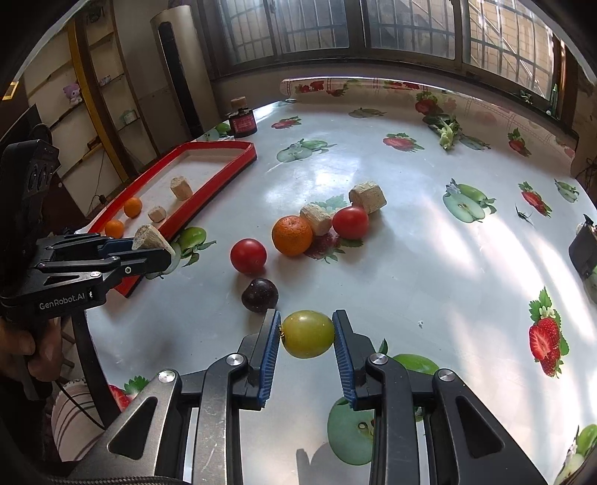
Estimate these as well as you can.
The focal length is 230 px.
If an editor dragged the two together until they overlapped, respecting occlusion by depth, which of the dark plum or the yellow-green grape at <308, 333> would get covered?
the dark plum

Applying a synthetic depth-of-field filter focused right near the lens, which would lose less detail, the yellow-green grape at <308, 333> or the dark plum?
the yellow-green grape

